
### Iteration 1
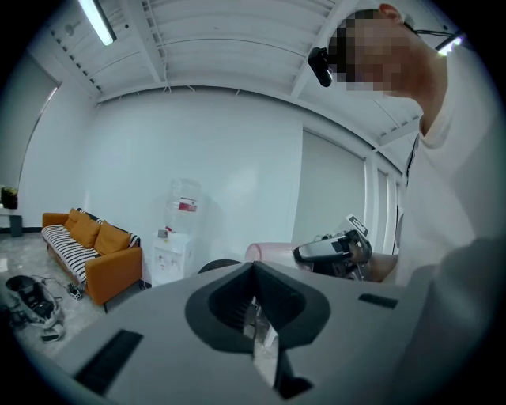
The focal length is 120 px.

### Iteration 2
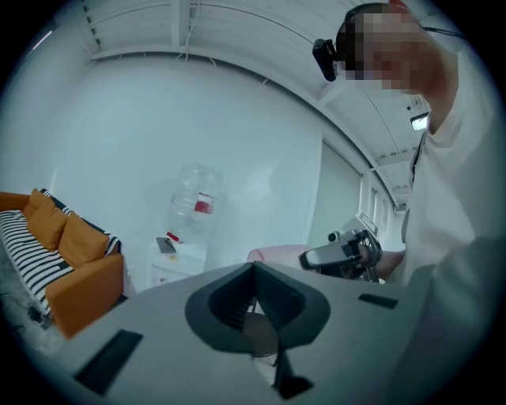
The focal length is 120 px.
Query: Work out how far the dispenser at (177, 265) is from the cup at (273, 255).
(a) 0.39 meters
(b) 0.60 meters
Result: b
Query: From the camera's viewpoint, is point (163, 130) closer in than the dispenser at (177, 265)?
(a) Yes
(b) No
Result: b
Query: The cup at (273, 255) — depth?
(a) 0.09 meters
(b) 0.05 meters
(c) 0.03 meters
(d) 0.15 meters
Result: d
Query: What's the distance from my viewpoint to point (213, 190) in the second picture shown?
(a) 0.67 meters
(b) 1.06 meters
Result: a
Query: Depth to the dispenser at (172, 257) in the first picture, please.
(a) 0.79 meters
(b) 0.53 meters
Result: a
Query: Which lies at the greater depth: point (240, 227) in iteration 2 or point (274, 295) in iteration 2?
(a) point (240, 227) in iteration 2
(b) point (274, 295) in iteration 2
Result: a
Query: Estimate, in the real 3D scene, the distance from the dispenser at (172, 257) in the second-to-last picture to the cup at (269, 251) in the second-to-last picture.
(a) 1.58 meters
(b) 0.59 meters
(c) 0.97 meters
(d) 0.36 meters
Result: c
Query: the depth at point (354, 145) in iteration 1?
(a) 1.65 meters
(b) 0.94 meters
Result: a
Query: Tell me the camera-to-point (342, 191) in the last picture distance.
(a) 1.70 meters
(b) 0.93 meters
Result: a
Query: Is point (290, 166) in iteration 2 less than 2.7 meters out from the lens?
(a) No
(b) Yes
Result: b
